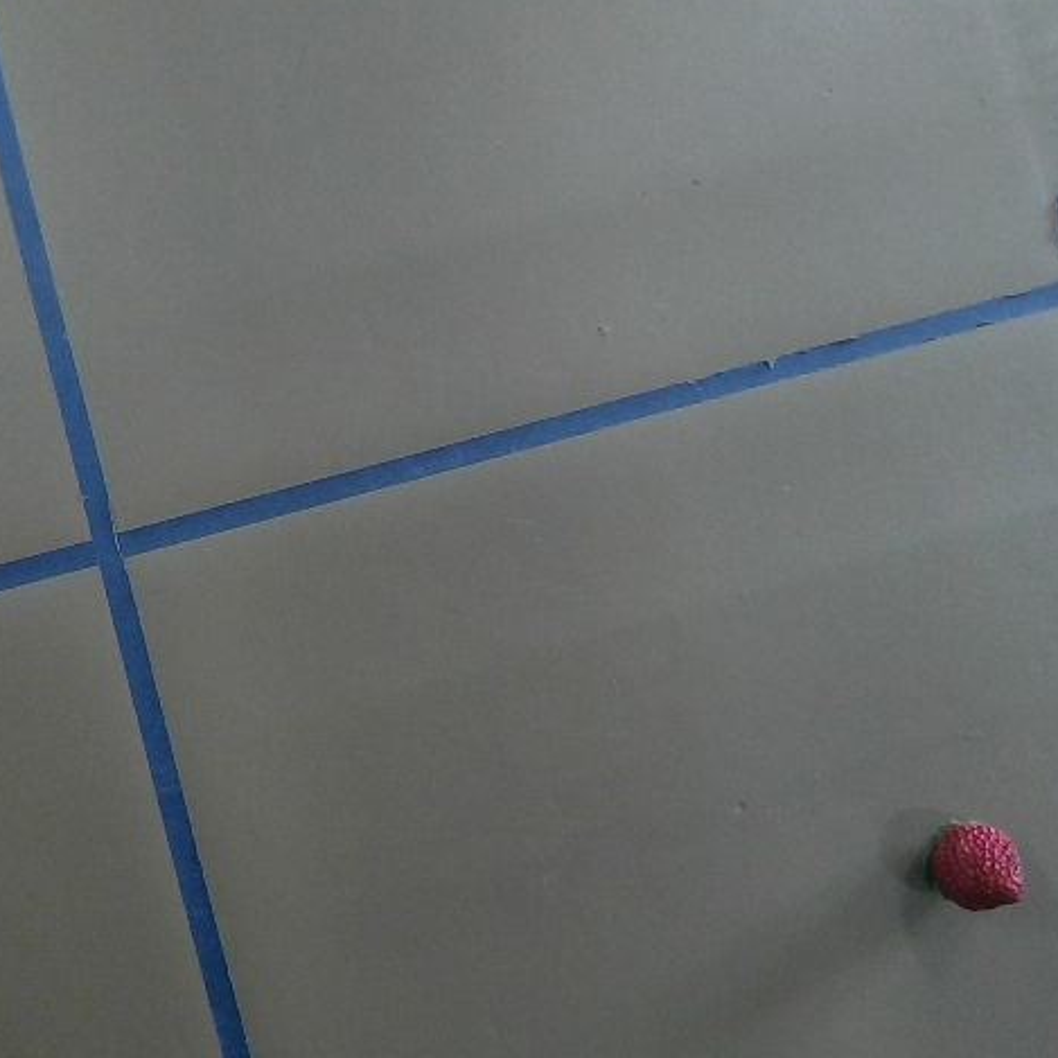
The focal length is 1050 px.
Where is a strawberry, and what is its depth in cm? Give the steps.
Position in the image: (973, 865)
Opposite edges: (975, 824), (975, 910)
Size in the image = 910 - 824 = 86 px
True size ≈ 3.0 cm
Distance from the camera = focal length * true size / size in the image = 1050 * 3.0 / 86 = 36.6 cm
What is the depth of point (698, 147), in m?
0.420
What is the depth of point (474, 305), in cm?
41.1
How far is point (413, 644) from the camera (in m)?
0.400
